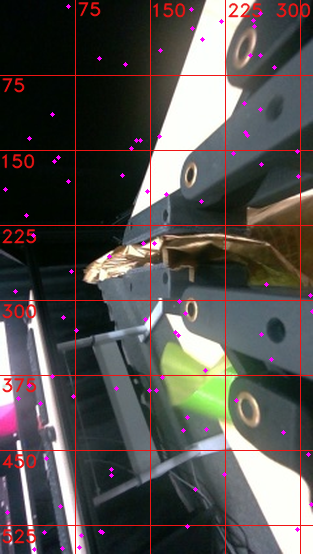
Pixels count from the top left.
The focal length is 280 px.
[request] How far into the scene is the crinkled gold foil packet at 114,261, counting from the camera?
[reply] The depth is 12.5 centimeters.
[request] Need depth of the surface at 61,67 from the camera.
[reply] Roughly 80.0 centimeters.
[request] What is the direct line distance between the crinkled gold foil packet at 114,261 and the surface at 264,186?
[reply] Close to 7.2 centimeters.
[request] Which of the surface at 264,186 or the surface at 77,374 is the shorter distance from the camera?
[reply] That's the surface at 264,186.
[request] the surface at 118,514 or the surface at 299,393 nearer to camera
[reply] Closer: the surface at 299,393
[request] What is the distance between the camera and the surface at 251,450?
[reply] Roughly 33.3 centimeters from the viewpoint.
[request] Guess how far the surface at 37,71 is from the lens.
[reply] Roughly 78.9 centimeters from the viewpoint.
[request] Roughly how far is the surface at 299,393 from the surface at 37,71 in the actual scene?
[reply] Close to 102.0 centimeters.
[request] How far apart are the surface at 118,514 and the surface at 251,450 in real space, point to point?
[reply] Estimated: 160.9 centimeters.
